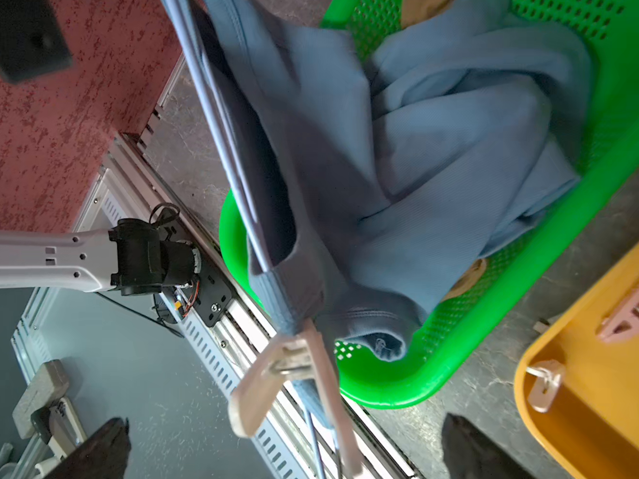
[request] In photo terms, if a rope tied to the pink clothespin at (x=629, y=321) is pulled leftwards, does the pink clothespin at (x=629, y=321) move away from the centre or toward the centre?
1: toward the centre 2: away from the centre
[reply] 1: toward the centre
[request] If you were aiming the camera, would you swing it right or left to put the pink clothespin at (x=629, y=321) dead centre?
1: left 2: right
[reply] 2: right
